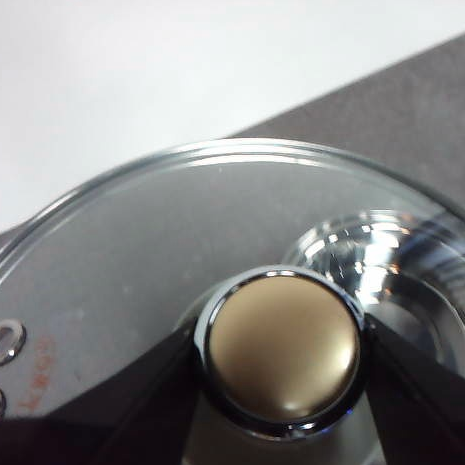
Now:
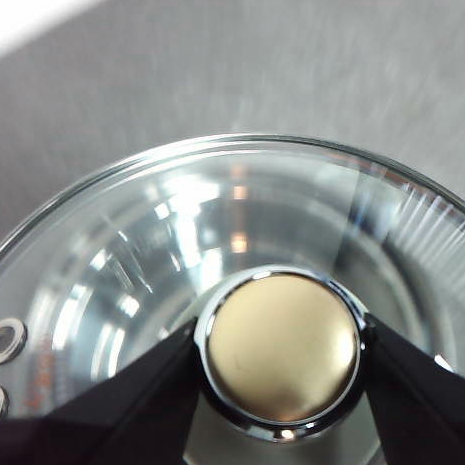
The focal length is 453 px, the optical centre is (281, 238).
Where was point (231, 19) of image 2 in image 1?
[399, 125]
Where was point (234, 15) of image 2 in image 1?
[402, 122]
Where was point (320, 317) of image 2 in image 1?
moved
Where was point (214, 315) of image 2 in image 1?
moved
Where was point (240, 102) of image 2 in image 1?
hidden
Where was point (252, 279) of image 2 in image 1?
moved
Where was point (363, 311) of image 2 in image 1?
on the gripper
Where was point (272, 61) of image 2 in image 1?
[426, 156]
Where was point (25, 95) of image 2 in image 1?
hidden
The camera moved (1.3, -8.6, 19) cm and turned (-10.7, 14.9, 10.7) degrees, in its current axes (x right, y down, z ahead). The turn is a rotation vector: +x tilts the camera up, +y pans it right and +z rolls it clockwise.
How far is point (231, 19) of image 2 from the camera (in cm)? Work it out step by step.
Same point in image 1: (399, 125)
Lens distortion: small
Corrected for the turn = (399, 125) rotated by (10.7, -14.9, -10.7) degrees = (251, 24)
Shift in x = 251 - 231 = 20 px
Pixels from centre = 251 - 281 = -30 px
Depth = (focal length * move right - pixels from centre * move ahead) / shift = (453 * 1.3 - (-30) * 19) / 20 = (588.9 - (-570)) / 20 = 1158.9 / 20 = 57.9 cm
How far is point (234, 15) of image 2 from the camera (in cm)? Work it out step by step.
Same point in image 1: (402, 122)
Lens distortion: small
Corrected for the turn = (402, 122) rotated by (10.7, -14.9, -10.7) degrees = (253, 20)
Shift in x = 253 - 234 = 19 px
Pixels from centre = 253 - 281 = -28 px
Depth = (focal length * move right - pixels from centre * move ahead) / shift = (453 * 1.3 - (-28) * 19) / 19 = (588.9 - (-532)) / 19 = 1120.9 / 19 = 59.0 cm
